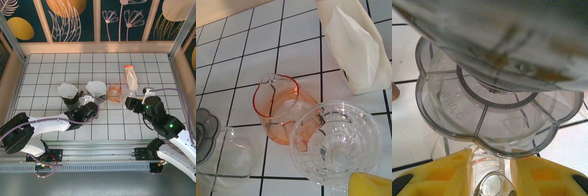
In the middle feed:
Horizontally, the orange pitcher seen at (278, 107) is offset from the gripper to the right.
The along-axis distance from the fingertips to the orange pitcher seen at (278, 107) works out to 29 cm.
